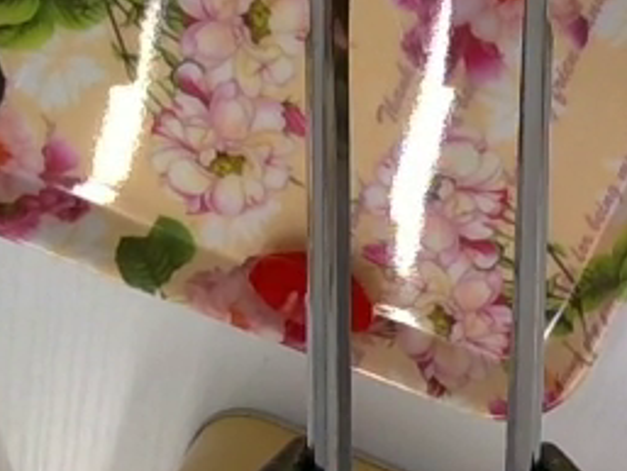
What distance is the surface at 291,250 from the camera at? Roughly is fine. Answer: 258 millimetres
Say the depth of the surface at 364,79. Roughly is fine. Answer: 233 millimetres
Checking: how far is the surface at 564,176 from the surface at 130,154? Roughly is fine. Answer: 112 millimetres
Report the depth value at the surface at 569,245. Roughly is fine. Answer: 237 millimetres
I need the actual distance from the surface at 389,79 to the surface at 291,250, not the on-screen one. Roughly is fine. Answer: 54 millimetres
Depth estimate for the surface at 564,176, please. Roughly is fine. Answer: 230 millimetres
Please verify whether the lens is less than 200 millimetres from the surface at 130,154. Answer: No
